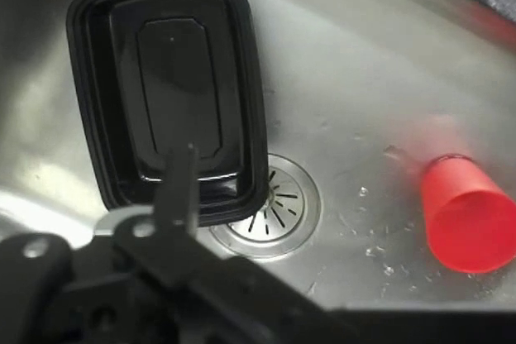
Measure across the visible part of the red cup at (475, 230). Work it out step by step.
Physical size ≈ 9.9 cm
Endpoints: (465, 157), (481, 272)
Size in pixels = √((481 - 465)² + (272 - 157)²) = 116 px
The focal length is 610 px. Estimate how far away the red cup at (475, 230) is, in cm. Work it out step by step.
Depth = focal length × physical size / size in pixels = 610 × 9.9 / 116 = 52.1 cm
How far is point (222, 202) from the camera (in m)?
0.547
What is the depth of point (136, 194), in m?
0.561
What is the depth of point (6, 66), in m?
0.535
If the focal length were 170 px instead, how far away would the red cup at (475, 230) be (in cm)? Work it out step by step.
Depth = focal length × physical size / size in pixels = 170 × 9.9 / 116 = 14.5 cm
